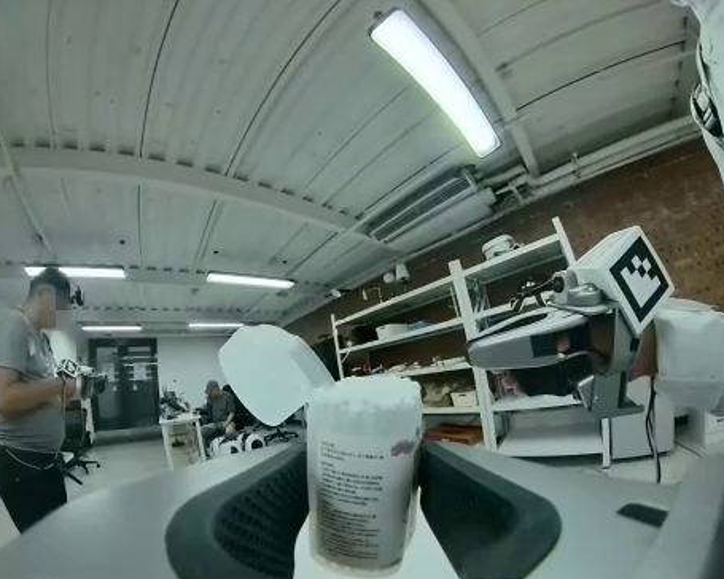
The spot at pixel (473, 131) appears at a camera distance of 152.2 cm.
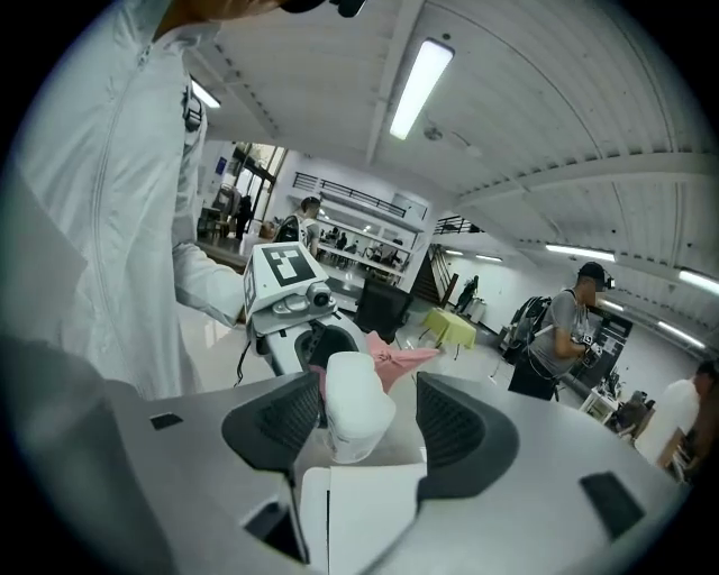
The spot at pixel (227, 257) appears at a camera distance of 337.1 cm.
